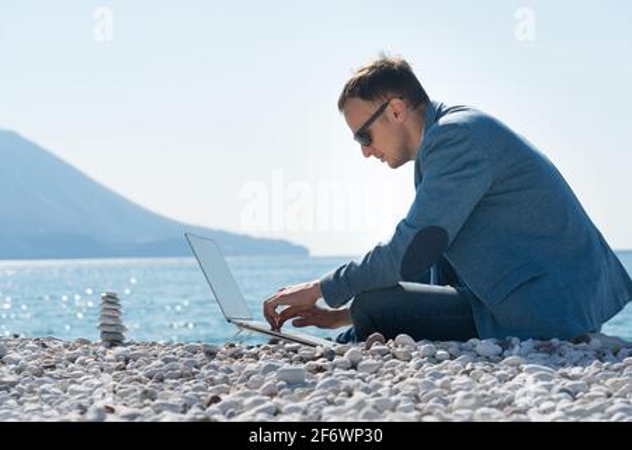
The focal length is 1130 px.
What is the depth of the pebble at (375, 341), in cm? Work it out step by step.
Endpoints: (364, 346), (385, 338)
Real span ≈ 8.8 cm
Apparent span = sqrt((385 - 364)^2 + (346 - 338)^2) = 22 px
Distance = focal length * real span / apparent span = 1130 * 8.8 / 22 = 452.0 cm
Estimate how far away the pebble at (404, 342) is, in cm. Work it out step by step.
Endpoints: (394, 340), (415, 342)
Real span ≈ 8.3 cm
Apparent span = sqrt((415 - 394)^2 + (342 - 340)^2) = 21 px
Distance = focal length * real span / apparent span = 1130 * 8.3 / 21 = 446.6 cm
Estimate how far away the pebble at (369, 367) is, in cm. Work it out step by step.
Endpoints: (357, 365), (380, 367)
Real span ≈ 8.0 cm
Apparent span = sqrt((380 - 357)^2 + (367 - 365)^2) = 23 px
Distance = focal length * real span / apparent span = 1130 * 8.0 / 23 = 393.0 cm
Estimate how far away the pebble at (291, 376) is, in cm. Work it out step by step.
Endpoints: (276, 375), (306, 375)
Real span ≈ 9.8 cm
Apparent span = 306 - 276 = 30 px
Distance = focal length * real span / apparent span = 1130 * 9.8 / 30 = 369.1 cm
